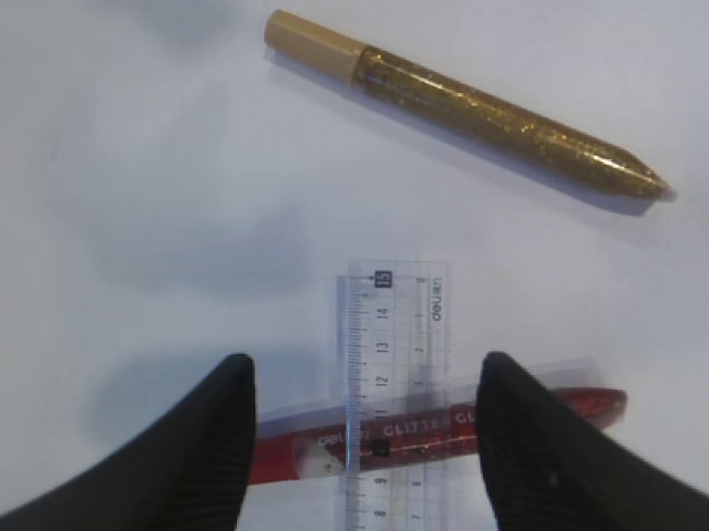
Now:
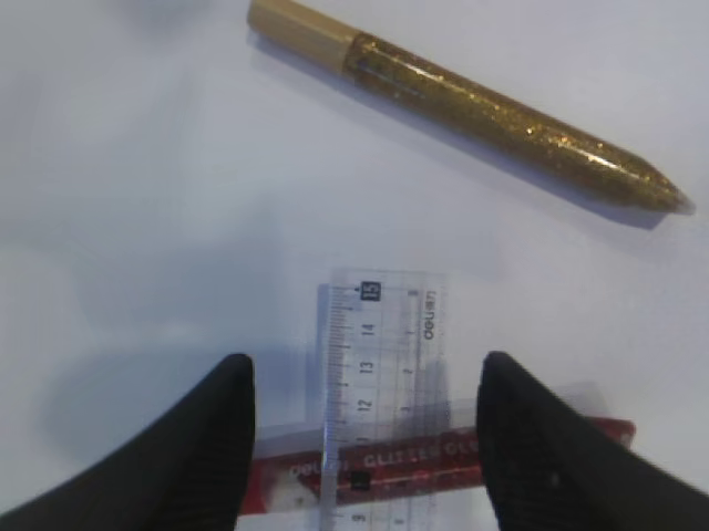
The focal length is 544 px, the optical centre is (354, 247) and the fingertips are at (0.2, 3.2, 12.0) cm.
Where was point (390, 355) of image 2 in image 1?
[403, 335]
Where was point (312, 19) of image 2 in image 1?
[324, 36]
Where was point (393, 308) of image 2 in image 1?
[404, 293]
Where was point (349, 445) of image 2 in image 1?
[369, 416]
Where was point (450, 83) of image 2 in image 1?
[449, 89]
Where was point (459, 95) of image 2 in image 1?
[458, 100]
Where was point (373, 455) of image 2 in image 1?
[392, 425]
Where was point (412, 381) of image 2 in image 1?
[424, 358]
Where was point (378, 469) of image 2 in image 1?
[396, 438]
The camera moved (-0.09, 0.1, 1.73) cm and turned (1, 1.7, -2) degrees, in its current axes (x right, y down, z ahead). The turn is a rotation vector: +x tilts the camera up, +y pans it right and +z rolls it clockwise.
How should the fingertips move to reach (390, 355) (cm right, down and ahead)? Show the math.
Match in image 1: (403, 335)
Lens distortion: small
With the camera's turn undone = (403, 335) rotated by (-1, -1.7, 2) degrees = (384, 346)
Parallax in y = 346 - 355 = -9 px, too small to triangulate
Depth by eye ≈ 14.2 cm
Right of the camera = (x - centre x) × depth / focal length = (390 - 354) × 14.2 / 544 = 0.9 cm
Down from the camera = (y - centre y) × depth / focal length = (355 - 247) × 14.2 / 544 = 2.8 cm
From the fingertips = (right, down, depth) - fingertips = (0.9, 2.8, 14.2) - (0.2, 3.2, 12.0) = (0.7, -0.4, 2.2) cm
Would the fingertips close on that exact spot? no
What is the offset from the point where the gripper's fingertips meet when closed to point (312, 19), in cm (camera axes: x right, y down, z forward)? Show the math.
Match in image 1: (324, 36)
Lens distortion: small
With the camera's turn undone = (324, 36) rotated by (-1, -1.7, 2) degrees = (315, 45)
Parallax in y = 45 - 19 = 26 px
Pixels from centre = 45 - 247 = -202 px
Depth = (focal length × move down - pixels from centre × move ahead) / parallax = (544 × 0.1 - (-202) × 1.73) / 26 = (54.4 - (-349.46)) / 26 = 403.86 / 26 = 15.5 cm
Right of the camera = (x - centre x) × depth / focal length = (312 - 354) × 15.5 / 544 = -1.2 cm
Down from the camera = (y - centre y) × depth / focal length = (19 - 247) × 15.5 / 544 = -6.5 cm
From the fingertips = (right, down, depth) - fingertips = (-1.2, -6.5, 15.5) - (0.2, 3.2, 12.0) = (-1.4, -9.7, 3.5) cm
Would the fingertips close on that exact spot? no
